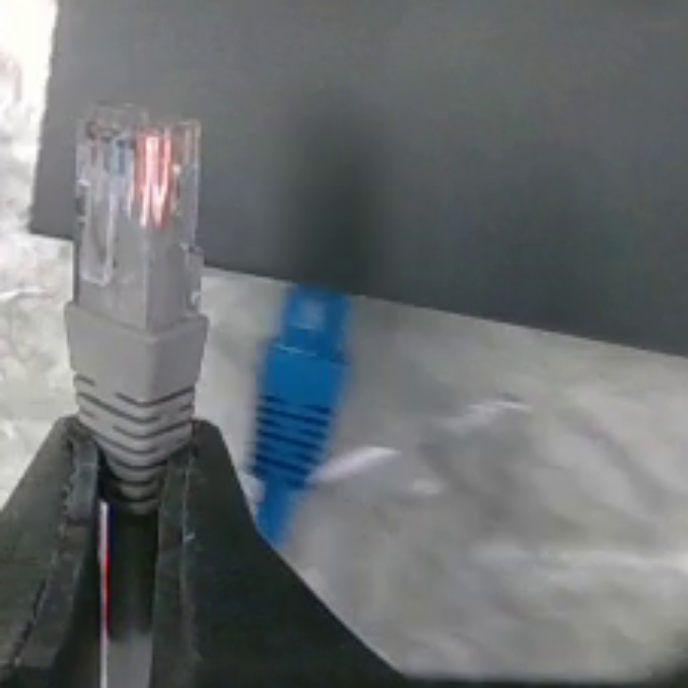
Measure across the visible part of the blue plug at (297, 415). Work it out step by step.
Actual size: about 1.2 cm
Edges: (255, 412), (334, 419)
Size in pixels = sqrt((334 - 255)^2 + (419 - 412)^2) = 79 px
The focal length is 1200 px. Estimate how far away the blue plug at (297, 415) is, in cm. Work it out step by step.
Distance from the camera = focal length * actual size / size in pixels = 1200 * 1.2 / 79 = 18.2 cm
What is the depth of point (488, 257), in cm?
16.3
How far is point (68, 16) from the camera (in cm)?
16.9
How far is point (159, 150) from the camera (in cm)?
11.6
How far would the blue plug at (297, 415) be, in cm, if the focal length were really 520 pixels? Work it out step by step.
Distance from the camera = focal length * actual size / size in pixels = 520 * 1.2 / 79 = 7.9 cm
